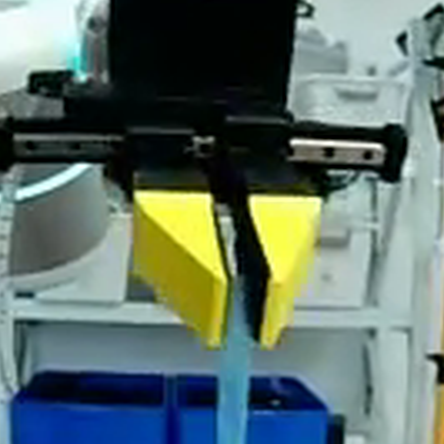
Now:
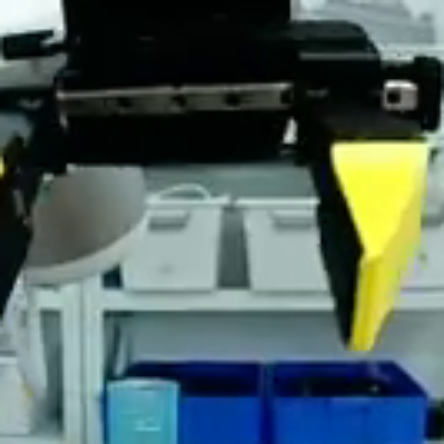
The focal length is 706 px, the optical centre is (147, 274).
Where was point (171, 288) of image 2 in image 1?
[82, 299]
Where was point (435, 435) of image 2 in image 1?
out of view
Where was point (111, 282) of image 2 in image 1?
[24, 291]
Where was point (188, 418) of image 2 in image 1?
[94, 427]
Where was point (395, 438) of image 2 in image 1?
out of view
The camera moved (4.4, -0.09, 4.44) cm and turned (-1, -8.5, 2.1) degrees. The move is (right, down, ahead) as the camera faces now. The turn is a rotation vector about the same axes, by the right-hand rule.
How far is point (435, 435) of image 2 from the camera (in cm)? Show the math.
Match in image 1: out of view, so can't triangulate
Depth ≈ 178.5 cm
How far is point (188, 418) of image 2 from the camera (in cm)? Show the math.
Match in image 1: (94, 427)
Lens distortion: small
Corrected for the turn = (94, 427) rotated by (1, 8.5, -2.1) degrees = (204, 414)
Disparity in x = 204 − 188 = 16 px
Pixels from centre = 204 − 147 = 57 px
Depth = (focal length × move right − pixels from centre × move ahead) / disparity = (706 × 4.4 − 57 × 4.44) / 16 = (3106.4 − 253.08) / 16 = 2853.32 / 16 = 178.3 cm
